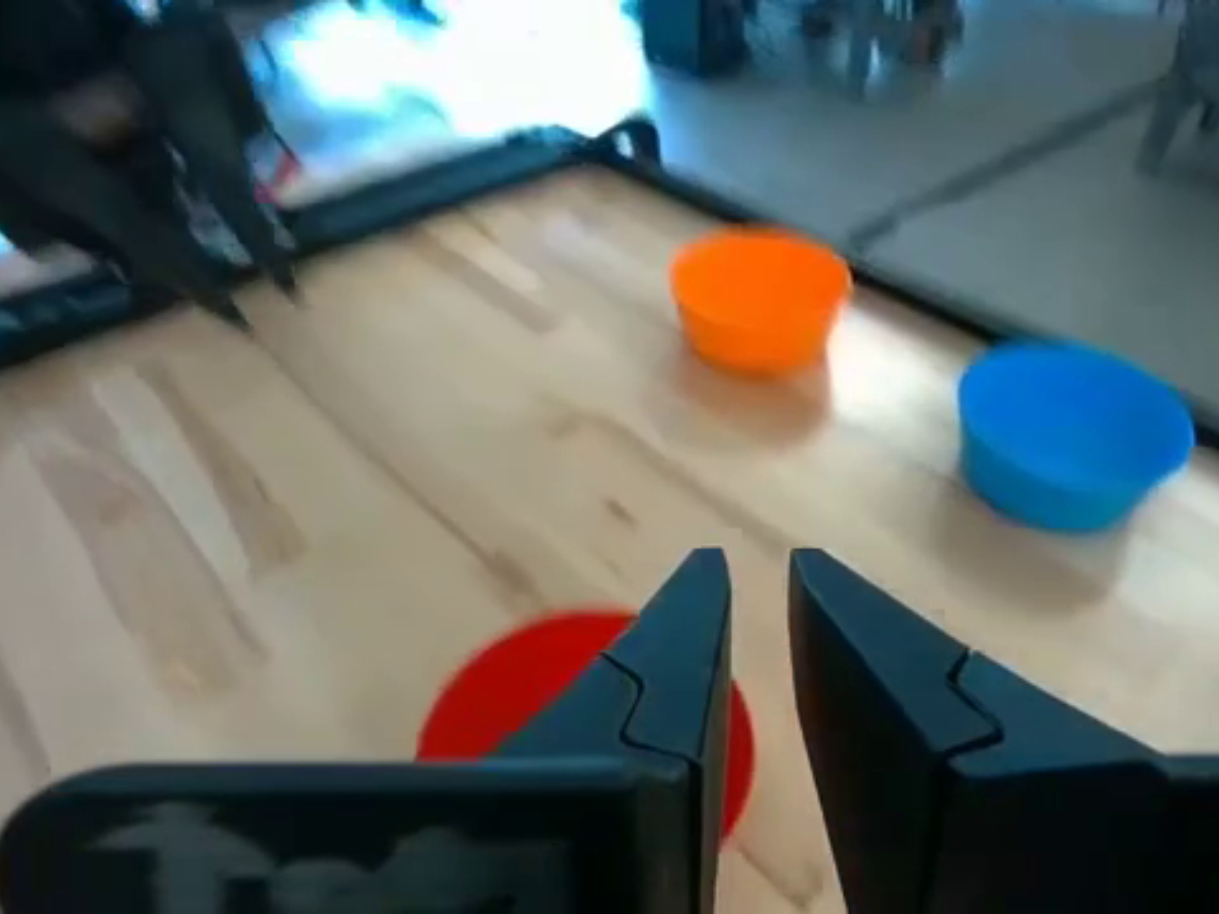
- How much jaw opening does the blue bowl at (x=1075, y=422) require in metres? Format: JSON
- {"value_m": 0.114}
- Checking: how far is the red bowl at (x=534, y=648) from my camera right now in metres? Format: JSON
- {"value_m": 0.322}
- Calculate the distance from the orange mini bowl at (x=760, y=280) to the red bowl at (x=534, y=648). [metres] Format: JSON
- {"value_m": 0.346}
